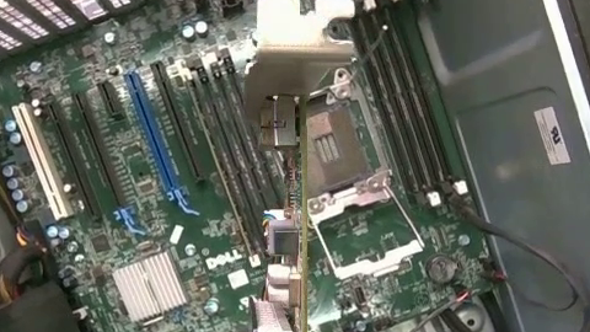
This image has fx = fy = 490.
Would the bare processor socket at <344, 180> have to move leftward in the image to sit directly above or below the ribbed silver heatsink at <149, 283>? Yes.
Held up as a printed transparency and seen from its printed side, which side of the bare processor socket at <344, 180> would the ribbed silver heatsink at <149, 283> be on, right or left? Left.
